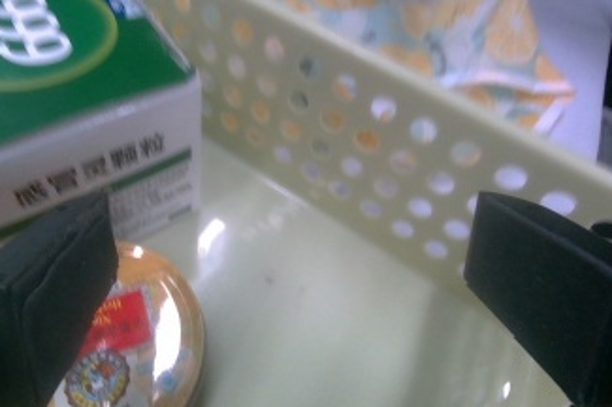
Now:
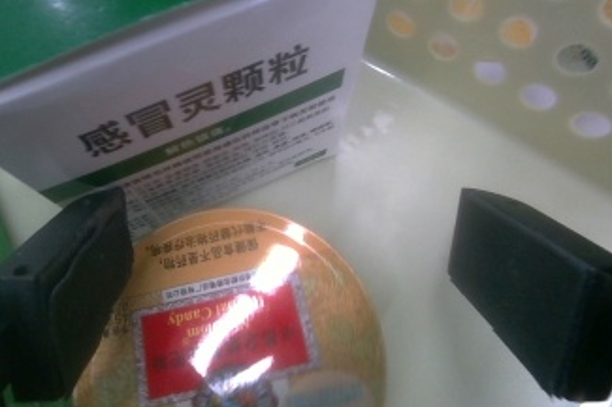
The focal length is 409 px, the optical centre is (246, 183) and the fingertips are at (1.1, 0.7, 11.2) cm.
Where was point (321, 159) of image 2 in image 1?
[189, 214]
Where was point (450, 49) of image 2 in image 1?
[258, 139]
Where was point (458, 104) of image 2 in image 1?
[272, 176]
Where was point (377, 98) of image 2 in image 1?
[220, 170]
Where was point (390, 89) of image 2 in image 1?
[226, 163]
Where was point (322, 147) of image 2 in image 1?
[187, 203]
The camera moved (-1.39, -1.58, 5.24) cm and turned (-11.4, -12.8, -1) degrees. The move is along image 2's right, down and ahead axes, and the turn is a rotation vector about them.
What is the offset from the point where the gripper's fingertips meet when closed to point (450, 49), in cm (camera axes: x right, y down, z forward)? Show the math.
Same point in image 1: (258, 139)
Lens distortion: small
Corrected for the turn = (258, 139) rotated by (11.4, 12.8, 1) degrees = (356, 51)
Disparity in x = 356 - 450 = -94 px
Pixels from centre = 356 - 246 = 110 px
Depth = (focal length * move right - pixels from centre * move ahead) / disparity = (409 * (-1.39) - 110 * 5.24) / (-94) = (-568.51 - 576.4) / (-94) = -1144.91 / (-94) = 12.2 cm
Right of the camera = (x - centre x) * depth / focal length = (450 - 246) * 12.2 / 409 = 6.1 cm
Down from the camera = (y - centre y) * depth / focal length = (49 - 183) * 12.2 / 409 = -4.0 cm
Offset = (right, down, depth) - fingertips = (6.1, -4.0, 12.2) - (1.1, 0.7, 11.2) = (5.0, -4.7, 1.0) cm
Is that point where the fingertips would close? no
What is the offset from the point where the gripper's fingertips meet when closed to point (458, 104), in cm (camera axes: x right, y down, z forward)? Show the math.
Same point in image 1: (272, 176)
Lens distortion: small
Corrected for the turn = (272, 176) rotated by (11.4, 12.8, 1) degrees = (370, 92)
Disparity in x = 370 - 458 = -88 px
Pixels from centre = 370 - 246 = 124 px
Depth = (focal length * move right - pixels from centre * move ahead) / disparity = (409 * (-1.39) - 124 * 5.24) / (-88) = (-568.51 - 649.76) / (-88) = -1218.27 / (-88) = 13.8 cm
Right of the camera = (x - centre x) * depth / focal length = (458 - 246) * 13.8 / 409 = 7.2 cm
Down from the camera = (y - centre y) * depth / focal length = (104 - 183) * 13.8 / 409 = -2.7 cm
Offset = (right, down, depth) - fingertips = (7.2, -2.7, 13.8) - (1.1, 0.7, 11.2) = (6.1, -3.4, 2.6) cm
Is that point where the fingertips would close? no
